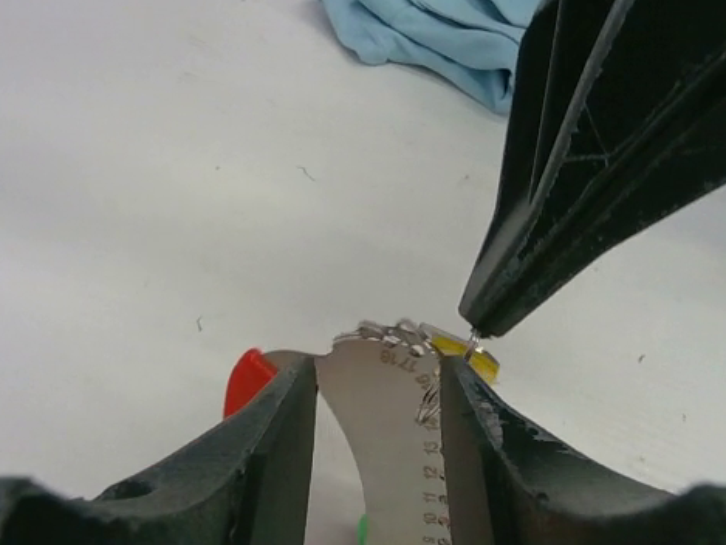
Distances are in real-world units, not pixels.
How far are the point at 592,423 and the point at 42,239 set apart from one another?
324 millimetres

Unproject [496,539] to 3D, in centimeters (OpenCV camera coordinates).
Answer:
(1.7, 3.4, 7.5)

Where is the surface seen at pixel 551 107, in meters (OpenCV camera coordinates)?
(0.042, -0.036, 0.132)

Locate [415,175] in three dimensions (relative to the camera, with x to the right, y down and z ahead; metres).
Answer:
(0.037, -0.067, 0.419)

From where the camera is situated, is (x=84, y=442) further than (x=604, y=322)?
No

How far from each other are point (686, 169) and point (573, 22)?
0.140 ft

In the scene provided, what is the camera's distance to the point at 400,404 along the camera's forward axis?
18.2 cm

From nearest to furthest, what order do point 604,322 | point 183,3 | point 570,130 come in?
point 570,130, point 604,322, point 183,3

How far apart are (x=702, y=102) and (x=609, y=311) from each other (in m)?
0.281

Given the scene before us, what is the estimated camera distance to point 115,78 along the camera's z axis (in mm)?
458

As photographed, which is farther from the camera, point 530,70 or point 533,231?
point 530,70

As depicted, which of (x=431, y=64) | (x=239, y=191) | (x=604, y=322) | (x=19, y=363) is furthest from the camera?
(x=431, y=64)

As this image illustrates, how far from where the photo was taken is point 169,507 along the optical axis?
6.4cm

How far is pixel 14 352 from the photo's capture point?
307mm

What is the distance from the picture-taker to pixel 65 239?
0.356 m

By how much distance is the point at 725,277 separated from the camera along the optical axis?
1.262 feet

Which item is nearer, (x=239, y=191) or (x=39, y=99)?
(x=239, y=191)

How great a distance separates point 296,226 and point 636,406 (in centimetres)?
22.3

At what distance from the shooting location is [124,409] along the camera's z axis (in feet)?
0.961

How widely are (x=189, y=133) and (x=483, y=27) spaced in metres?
0.237

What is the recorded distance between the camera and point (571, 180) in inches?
4.56

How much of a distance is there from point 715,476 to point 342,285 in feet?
0.726

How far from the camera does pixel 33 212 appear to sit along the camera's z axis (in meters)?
0.367
